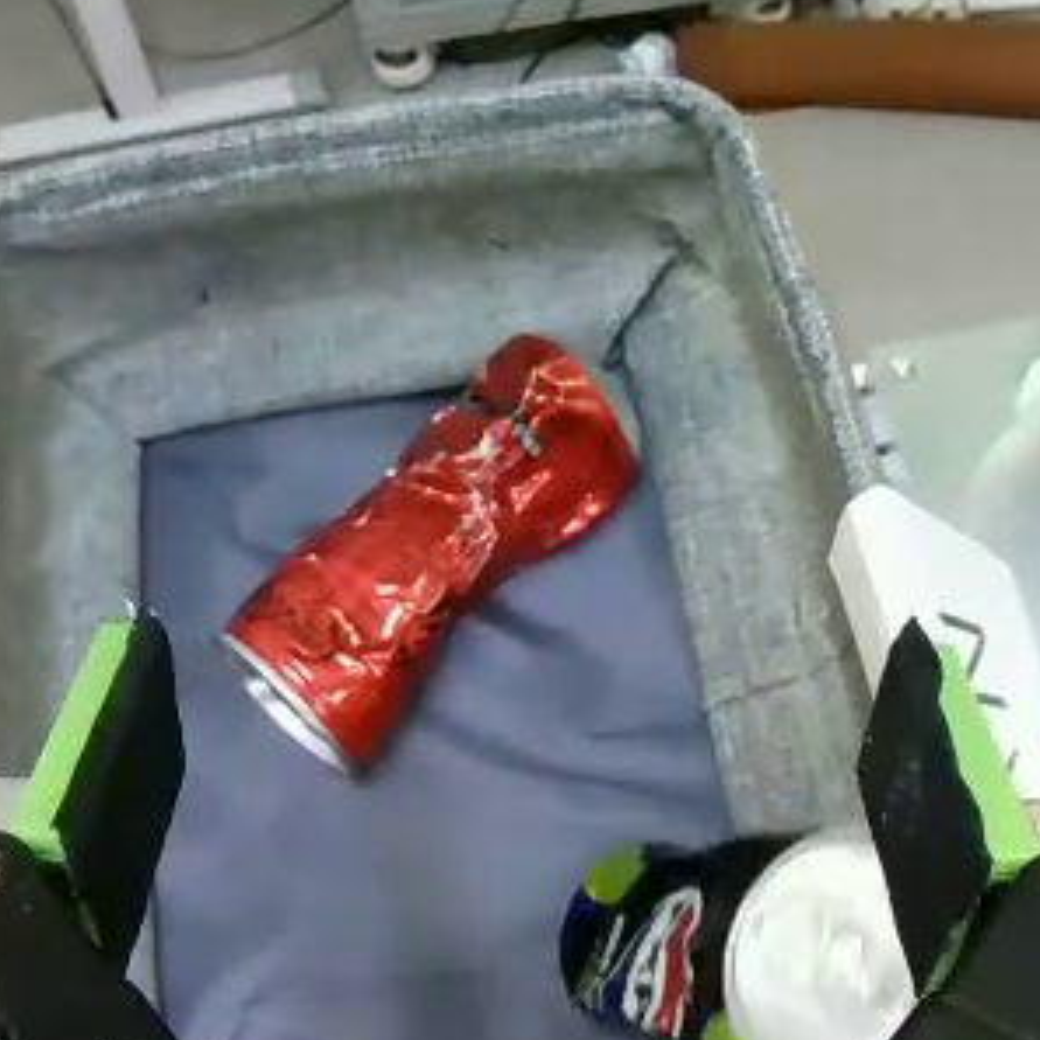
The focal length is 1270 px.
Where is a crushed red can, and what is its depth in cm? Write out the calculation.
Location: (432, 551)
Opposite edges: (276, 714), (598, 382)
Span in pixels = sqrt((598 - 276)**2 + (714 - 382)**2) = 463 px
Physical span ~ 13.8 cm
Depth = focal length * physical span / span in pixels = 1270 * 13.8 / 463 = 37.9 cm
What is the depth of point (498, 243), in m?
0.383
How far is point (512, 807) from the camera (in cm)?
35.2
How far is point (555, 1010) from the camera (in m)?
0.312
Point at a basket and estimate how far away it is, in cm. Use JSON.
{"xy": [323, 215], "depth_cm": 36.6}
